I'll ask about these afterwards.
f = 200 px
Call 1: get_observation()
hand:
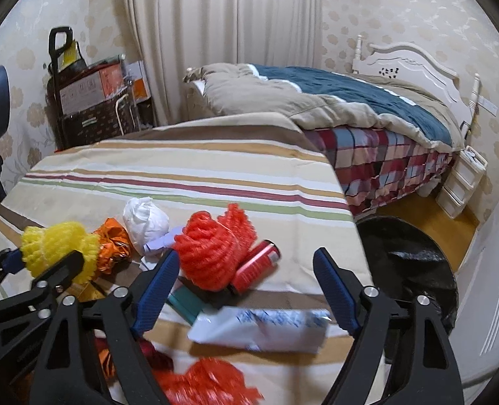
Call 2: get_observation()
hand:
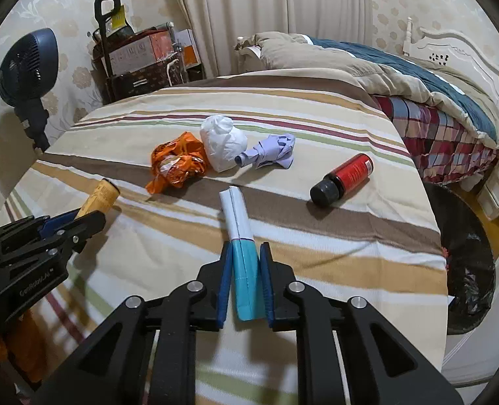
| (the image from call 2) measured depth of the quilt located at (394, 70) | 33.0 cm |
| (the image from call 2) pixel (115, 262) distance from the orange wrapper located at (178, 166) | 9.6 cm |
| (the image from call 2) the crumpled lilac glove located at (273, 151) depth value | 17.7 cm |
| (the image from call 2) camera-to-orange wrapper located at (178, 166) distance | 15.9 cm |
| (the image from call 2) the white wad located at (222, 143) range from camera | 17.0 cm |
